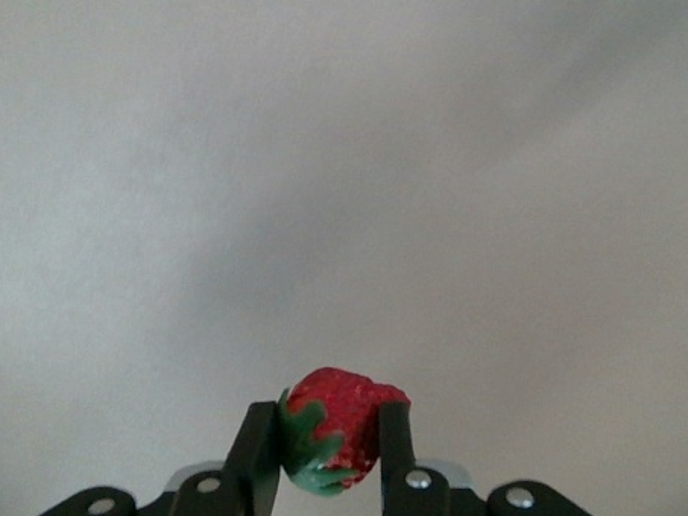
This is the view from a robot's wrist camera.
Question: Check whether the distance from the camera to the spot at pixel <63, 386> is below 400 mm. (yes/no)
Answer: Yes

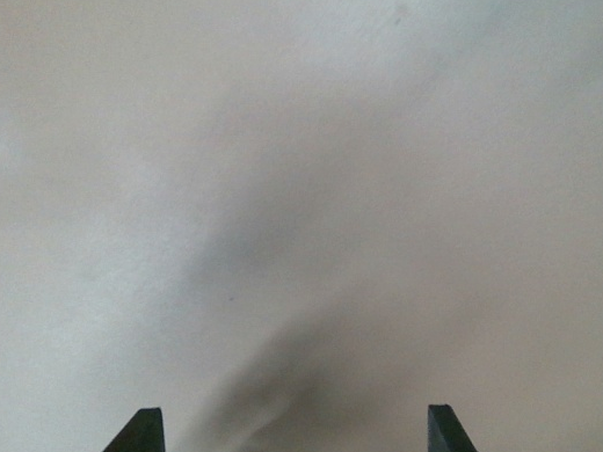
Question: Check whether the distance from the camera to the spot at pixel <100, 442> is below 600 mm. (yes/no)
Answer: Yes

